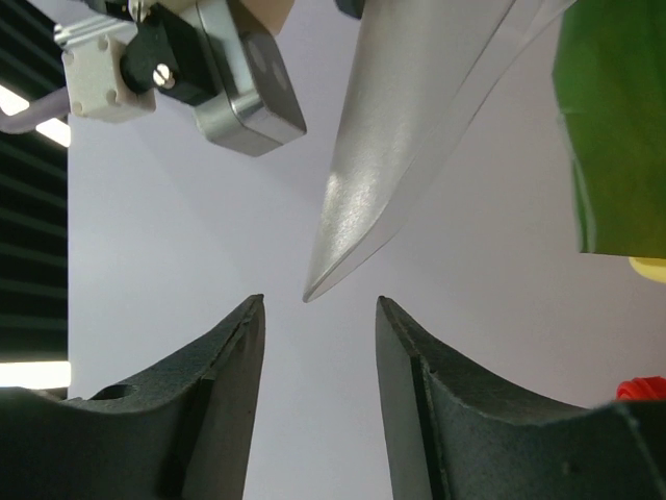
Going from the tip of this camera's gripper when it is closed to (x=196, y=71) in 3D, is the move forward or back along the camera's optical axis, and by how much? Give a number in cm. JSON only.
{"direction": "back", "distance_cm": 2.5}

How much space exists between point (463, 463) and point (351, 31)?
0.751 m

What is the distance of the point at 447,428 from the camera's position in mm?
69

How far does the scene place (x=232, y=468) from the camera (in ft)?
0.321

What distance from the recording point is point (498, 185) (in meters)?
0.607

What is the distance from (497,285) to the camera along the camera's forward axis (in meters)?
0.579

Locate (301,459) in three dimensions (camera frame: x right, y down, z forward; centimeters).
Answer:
(-4.3, 28.2, 59.8)

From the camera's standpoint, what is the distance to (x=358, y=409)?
1.941ft

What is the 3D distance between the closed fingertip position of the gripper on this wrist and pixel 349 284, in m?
0.482

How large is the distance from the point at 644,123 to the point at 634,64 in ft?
0.076

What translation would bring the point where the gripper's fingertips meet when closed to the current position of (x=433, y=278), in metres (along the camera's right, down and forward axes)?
(0.137, 0.019, 0.451)

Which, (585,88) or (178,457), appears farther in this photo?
(585,88)

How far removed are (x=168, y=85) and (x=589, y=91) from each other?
0.428 ft

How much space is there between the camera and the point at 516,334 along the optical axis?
22.11 inches

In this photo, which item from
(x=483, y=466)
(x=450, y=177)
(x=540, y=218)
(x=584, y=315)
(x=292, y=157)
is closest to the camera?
(x=483, y=466)

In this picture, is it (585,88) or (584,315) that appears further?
(584,315)

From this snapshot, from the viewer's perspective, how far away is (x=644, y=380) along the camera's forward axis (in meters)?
0.291

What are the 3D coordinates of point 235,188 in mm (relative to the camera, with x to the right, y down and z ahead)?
(-154, -98, 708)

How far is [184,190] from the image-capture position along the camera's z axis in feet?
2.408

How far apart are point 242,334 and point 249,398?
0.068 feet

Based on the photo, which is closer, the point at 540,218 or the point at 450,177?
the point at 540,218

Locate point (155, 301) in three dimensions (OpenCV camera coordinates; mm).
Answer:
(-283, 82, 709)

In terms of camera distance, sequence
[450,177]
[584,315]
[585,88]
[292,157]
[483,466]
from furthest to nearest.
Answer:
1. [292,157]
2. [450,177]
3. [584,315]
4. [585,88]
5. [483,466]

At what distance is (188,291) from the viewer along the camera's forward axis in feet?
2.285

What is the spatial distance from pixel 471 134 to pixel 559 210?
155 mm

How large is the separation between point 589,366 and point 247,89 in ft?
1.817

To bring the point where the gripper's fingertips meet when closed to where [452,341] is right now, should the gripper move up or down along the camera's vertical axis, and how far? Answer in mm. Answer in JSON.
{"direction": "down", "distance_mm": 98}
